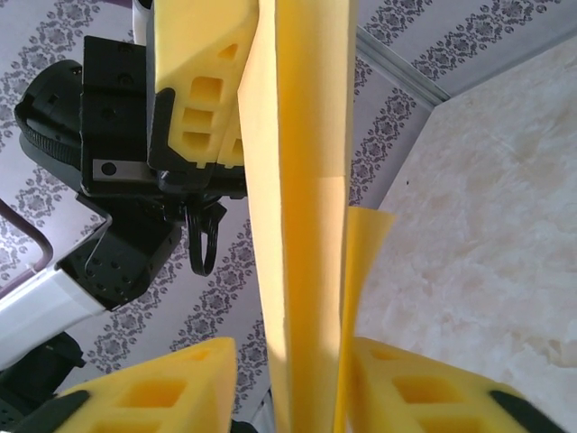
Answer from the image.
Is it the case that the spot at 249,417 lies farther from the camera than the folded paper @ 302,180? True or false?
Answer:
true
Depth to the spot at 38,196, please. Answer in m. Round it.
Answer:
0.68 m
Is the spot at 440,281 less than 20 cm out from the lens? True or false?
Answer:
false
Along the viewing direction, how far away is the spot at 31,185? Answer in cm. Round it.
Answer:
68 cm
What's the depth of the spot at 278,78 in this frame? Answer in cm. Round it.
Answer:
7 cm
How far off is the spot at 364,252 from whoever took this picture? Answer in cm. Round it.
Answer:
7 cm
